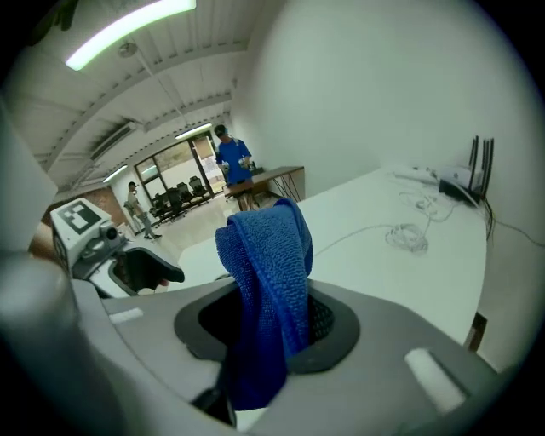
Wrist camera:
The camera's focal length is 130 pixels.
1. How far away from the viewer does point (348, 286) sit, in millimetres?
The camera sees point (348, 286) at a depth of 177 mm.
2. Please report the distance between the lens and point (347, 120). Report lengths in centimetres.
From the lens, point (347, 120) is about 68.6 cm away.
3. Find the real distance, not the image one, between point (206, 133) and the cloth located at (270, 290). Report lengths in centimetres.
Point (206, 133) and the cloth located at (270, 290) sit about 489.2 cm from each other.
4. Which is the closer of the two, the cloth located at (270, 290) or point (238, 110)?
Of point (238, 110) and the cloth located at (270, 290), the one nearer the lens is the cloth located at (270, 290).
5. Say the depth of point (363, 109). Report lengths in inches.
The distance from the camera to point (363, 109) is 21.5 in.
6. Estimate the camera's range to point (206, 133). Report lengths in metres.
Point (206, 133) has a depth from the camera of 3.581 m.
